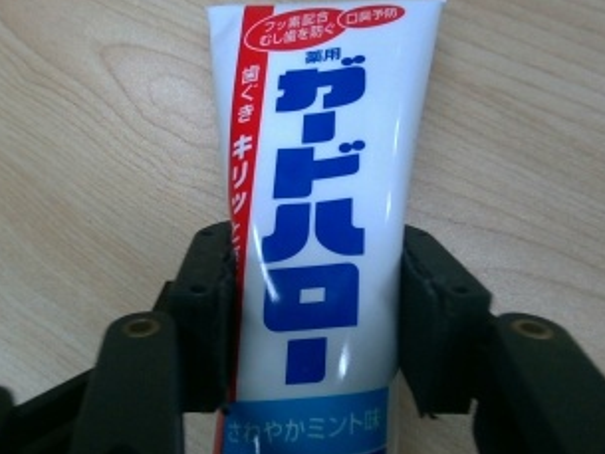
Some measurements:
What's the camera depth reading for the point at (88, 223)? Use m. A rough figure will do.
roughly 0.12 m

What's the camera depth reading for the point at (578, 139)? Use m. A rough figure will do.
roughly 0.12 m

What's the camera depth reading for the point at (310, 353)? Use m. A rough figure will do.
roughly 0.08 m

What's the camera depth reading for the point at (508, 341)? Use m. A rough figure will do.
roughly 0.06 m

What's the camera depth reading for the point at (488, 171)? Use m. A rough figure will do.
roughly 0.12 m

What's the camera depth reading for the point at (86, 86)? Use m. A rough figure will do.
roughly 0.13 m

